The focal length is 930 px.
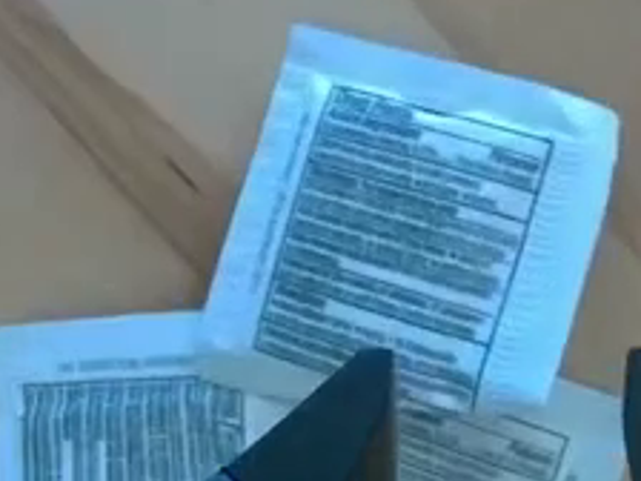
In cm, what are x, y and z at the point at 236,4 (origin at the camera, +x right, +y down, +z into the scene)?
(-1.2, -3.6, 14.6)

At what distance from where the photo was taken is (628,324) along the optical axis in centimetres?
13.3

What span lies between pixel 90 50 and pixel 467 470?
0.291 ft

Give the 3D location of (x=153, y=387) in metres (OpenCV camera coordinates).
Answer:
(-0.026, 0.023, 0.153)

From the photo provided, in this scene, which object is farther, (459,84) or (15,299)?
(15,299)

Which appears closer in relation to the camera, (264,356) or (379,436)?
(379,436)

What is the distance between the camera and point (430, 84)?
135 mm

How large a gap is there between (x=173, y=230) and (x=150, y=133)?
16 millimetres

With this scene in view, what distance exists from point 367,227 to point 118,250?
0.145ft

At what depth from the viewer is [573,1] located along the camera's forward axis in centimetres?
13.1

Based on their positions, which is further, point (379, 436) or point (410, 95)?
point (410, 95)

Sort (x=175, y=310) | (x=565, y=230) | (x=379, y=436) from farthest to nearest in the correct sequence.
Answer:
(x=175, y=310) → (x=565, y=230) → (x=379, y=436)

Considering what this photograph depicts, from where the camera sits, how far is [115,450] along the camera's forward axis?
0.513 feet

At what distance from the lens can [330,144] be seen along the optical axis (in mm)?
139

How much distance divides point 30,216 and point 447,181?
0.233ft

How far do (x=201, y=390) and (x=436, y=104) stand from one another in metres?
0.06

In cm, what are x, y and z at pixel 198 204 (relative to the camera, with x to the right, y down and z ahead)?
(-1.9, -0.6, 15.1)

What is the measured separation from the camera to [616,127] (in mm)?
129

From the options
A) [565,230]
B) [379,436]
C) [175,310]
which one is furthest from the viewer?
[175,310]

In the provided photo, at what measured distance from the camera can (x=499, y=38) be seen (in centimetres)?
13.5

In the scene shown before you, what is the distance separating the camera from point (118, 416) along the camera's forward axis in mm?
156

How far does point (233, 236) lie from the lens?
14.4 centimetres

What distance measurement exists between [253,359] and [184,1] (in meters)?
0.06
